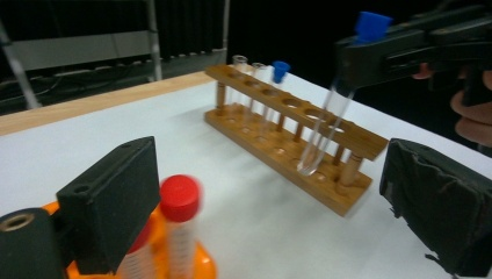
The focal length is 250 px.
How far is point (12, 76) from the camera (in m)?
1.667
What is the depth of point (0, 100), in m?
1.494
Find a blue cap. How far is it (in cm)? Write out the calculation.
Location: (373, 22)
Opposite edges: (357, 26), (385, 33)
Span in pixels = sqrt((385 - 357)^2 + (33 - 26)^2) = 29 px
Physical span ≈ 1.6 cm
Depth = focal length * physical span / span in pixels = 250 * 1.6 / 29 = 13.8 cm
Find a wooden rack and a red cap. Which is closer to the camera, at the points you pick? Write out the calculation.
Wooden rack: at (337, 184), depth ≈ 27.4 cm
Red cap: at (180, 186), depth ≈ 11.7 cm
Comparison: 11.7 < 27.4
Closer: red cap
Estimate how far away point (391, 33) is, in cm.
14.9
